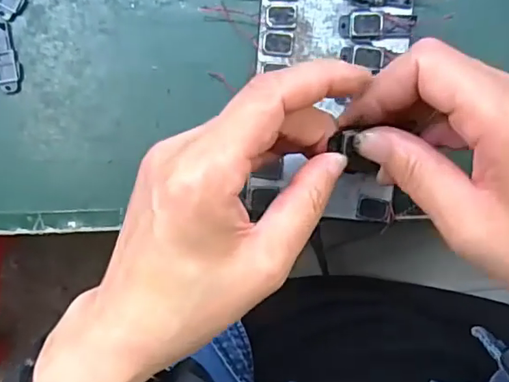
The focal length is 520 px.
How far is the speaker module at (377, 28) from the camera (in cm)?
28.1
